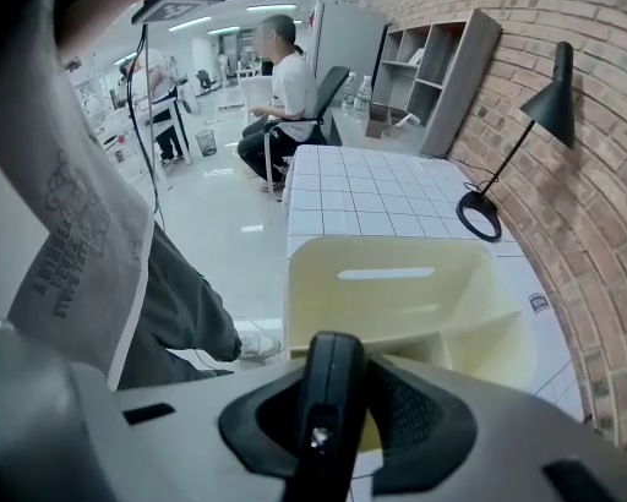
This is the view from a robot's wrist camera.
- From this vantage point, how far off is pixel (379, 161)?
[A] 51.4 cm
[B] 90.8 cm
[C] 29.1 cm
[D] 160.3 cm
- A
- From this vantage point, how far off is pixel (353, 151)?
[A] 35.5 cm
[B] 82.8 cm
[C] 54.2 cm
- C
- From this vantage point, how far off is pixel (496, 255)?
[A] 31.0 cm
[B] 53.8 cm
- A
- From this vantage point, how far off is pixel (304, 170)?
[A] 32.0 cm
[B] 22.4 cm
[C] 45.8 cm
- C
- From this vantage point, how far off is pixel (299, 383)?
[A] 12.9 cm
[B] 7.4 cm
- B
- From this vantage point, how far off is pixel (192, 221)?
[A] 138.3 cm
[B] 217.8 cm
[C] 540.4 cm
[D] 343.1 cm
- A
